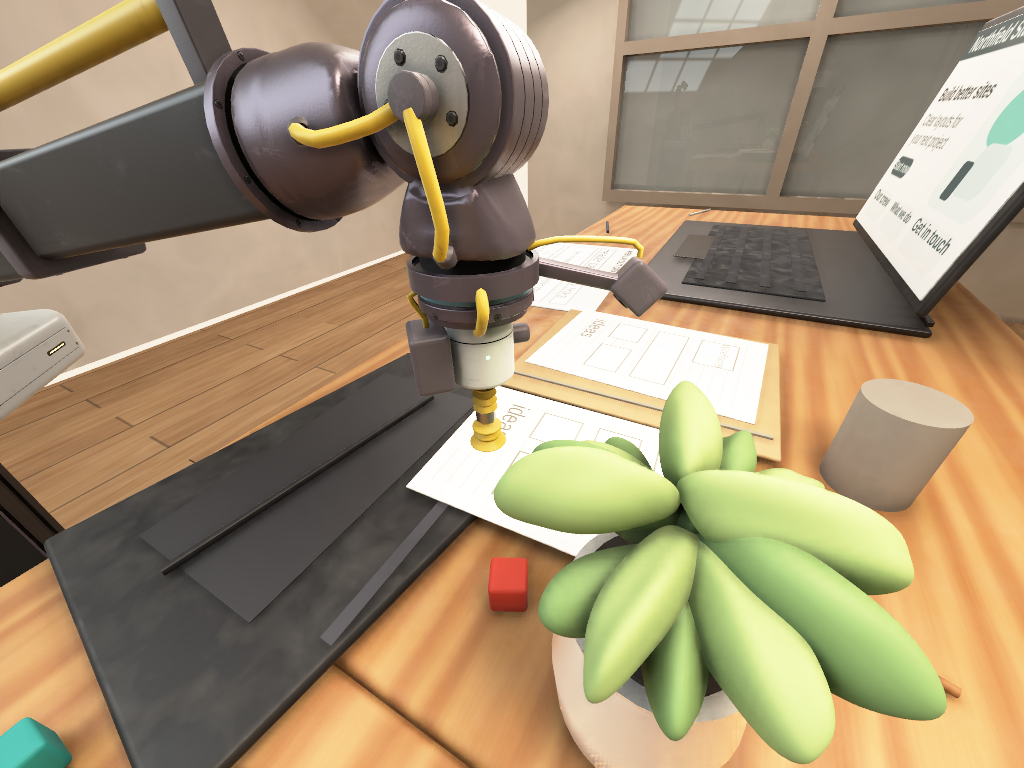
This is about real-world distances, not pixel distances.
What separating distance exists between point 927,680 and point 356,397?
25.31 inches

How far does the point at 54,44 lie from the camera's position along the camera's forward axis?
0.219 meters

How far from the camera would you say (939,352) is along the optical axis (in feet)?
2.448

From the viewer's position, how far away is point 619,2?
2581 millimetres

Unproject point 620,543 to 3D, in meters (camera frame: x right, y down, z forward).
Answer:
(0.077, 0.113, 0.287)

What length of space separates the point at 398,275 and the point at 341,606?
140.75 inches

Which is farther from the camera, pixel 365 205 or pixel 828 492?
pixel 365 205

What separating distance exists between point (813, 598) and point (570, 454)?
107mm

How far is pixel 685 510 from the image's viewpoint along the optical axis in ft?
0.650

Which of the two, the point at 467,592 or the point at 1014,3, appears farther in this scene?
the point at 1014,3

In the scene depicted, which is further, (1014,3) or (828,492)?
(1014,3)

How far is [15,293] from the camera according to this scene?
206.8 cm

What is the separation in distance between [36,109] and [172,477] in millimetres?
2828

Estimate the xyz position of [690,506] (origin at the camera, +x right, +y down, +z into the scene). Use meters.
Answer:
(0.085, 0.058, 0.193)

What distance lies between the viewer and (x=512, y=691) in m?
0.320

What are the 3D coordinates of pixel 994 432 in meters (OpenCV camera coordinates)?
(0.667, 0.067, 0.558)

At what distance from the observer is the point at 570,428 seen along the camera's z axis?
22.14 inches

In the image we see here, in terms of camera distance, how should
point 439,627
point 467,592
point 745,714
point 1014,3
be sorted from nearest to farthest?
1. point 745,714
2. point 439,627
3. point 467,592
4. point 1014,3

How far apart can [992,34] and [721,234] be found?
71.5cm

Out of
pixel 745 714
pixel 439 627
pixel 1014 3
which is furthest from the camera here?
pixel 1014 3

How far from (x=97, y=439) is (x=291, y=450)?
1.975 meters

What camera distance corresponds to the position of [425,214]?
0.587 feet

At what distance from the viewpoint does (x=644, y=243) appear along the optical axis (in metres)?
1.459
